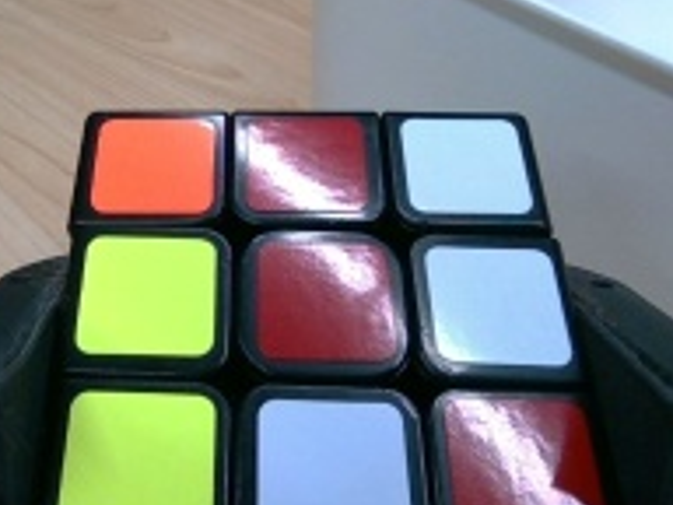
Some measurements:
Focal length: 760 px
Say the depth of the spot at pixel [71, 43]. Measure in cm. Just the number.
37.5
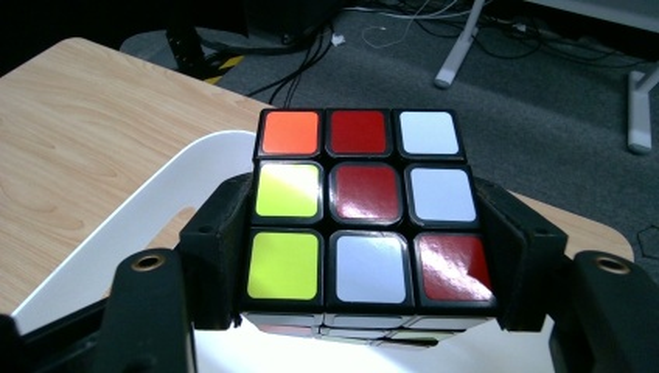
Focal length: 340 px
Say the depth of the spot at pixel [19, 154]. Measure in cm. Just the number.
39.6
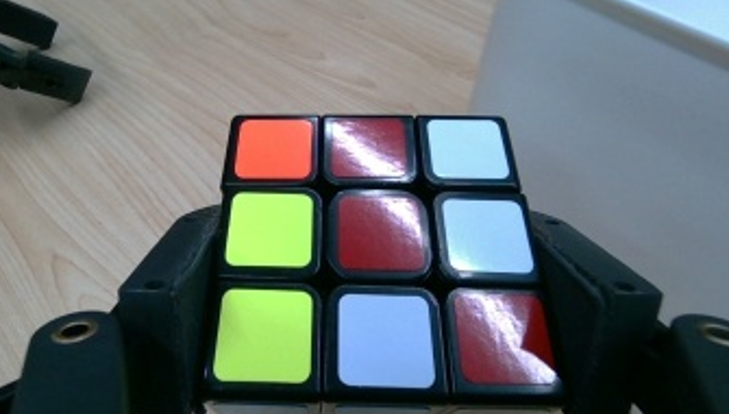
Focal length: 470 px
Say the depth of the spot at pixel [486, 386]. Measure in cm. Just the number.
7.7
